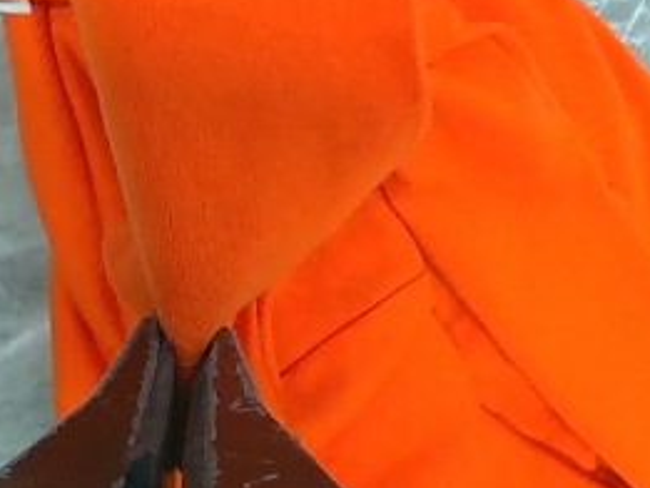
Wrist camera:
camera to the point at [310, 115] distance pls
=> approx. 0.178 m
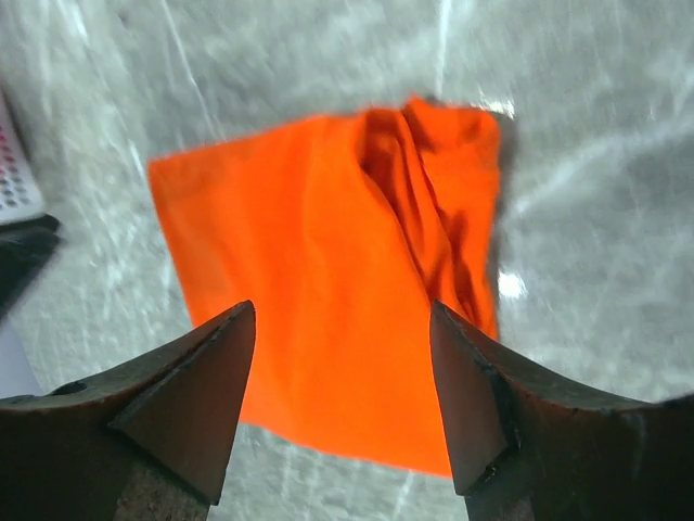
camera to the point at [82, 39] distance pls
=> approx. 0.332 m
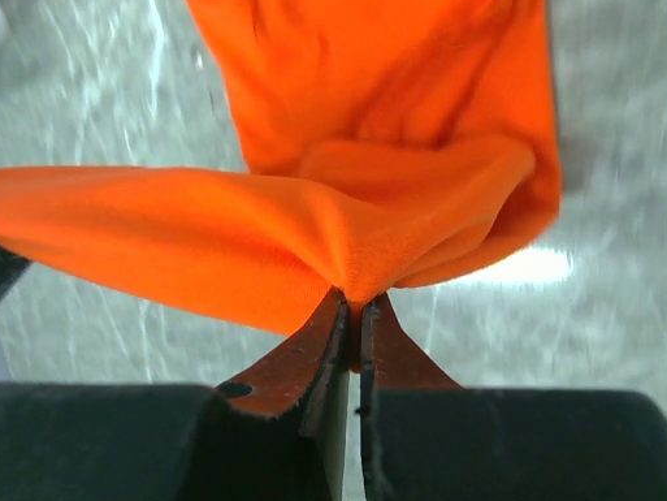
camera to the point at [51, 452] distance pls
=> approx. 0.033 m
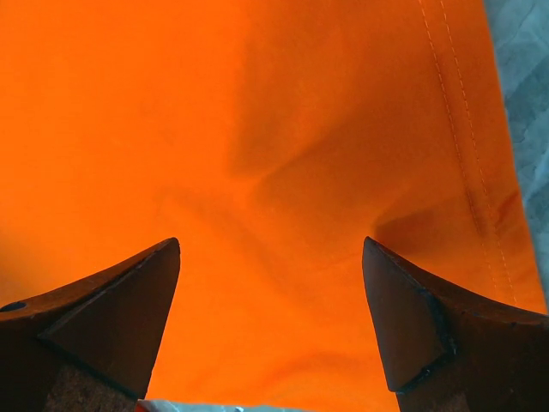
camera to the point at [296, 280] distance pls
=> approx. 0.199 m
